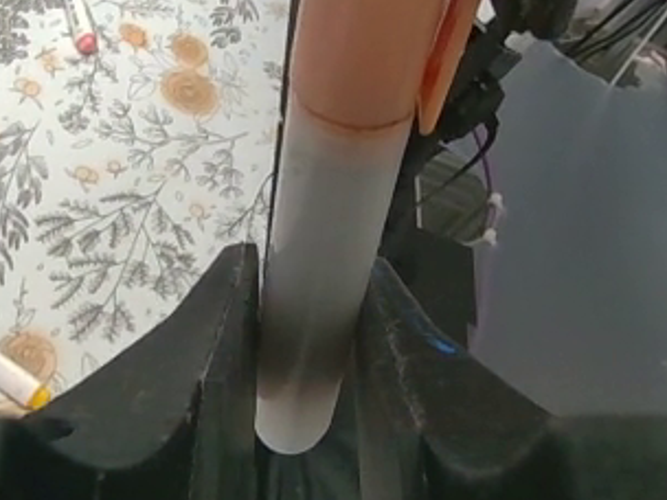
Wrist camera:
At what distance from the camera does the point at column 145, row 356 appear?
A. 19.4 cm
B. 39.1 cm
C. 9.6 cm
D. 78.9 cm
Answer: C
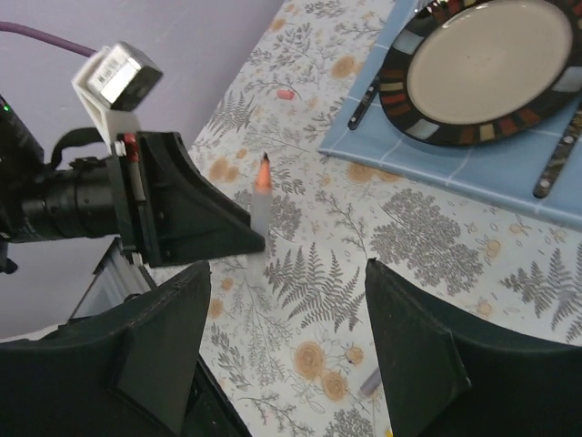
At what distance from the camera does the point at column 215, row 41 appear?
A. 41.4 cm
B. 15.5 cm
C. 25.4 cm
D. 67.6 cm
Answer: D
